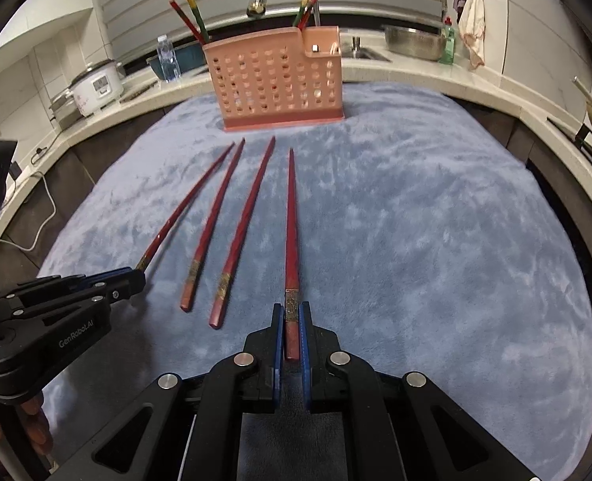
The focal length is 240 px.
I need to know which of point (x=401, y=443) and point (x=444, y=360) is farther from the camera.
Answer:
point (x=444, y=360)
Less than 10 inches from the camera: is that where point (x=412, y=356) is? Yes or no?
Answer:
yes
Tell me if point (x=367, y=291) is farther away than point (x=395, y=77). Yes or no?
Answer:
no
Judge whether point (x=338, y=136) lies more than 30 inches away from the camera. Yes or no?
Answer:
no
